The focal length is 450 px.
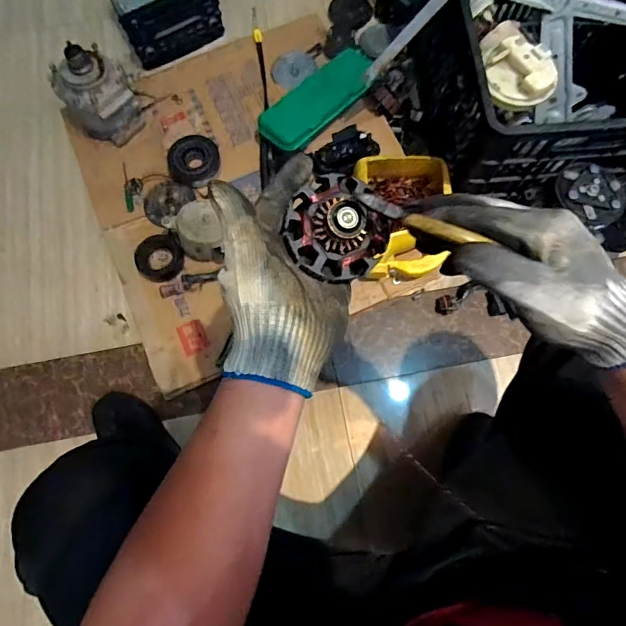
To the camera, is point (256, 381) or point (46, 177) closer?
point (256, 381)

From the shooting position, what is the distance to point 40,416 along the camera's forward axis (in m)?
0.836

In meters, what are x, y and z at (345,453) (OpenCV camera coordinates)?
(0.057, 0.248, 0.798)

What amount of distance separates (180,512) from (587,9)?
0.908 metres

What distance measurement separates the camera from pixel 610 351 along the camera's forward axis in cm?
28.7

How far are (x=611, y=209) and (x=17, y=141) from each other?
1190 mm

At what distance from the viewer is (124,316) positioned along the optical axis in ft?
2.874

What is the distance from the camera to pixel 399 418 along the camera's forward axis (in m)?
0.814

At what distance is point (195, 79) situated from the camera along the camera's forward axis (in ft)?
3.400

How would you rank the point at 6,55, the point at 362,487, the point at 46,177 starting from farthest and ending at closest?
the point at 6,55 > the point at 46,177 > the point at 362,487

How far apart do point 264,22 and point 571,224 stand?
1.074m

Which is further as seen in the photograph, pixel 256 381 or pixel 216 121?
pixel 216 121

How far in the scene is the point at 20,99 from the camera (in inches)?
41.52

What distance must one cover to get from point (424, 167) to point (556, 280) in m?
0.662

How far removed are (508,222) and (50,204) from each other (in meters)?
0.975

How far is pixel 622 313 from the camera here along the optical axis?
275mm

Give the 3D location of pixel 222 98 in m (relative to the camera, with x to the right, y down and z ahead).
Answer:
(-0.204, -0.481, 1.015)

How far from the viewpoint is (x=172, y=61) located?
1.056 metres

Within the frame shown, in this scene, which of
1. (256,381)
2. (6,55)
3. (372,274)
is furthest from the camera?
(6,55)

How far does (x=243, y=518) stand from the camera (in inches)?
10.88

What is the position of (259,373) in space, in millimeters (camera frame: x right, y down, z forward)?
(-33, 38, 283)

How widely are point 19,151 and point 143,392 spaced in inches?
25.14

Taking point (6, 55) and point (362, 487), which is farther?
point (6, 55)
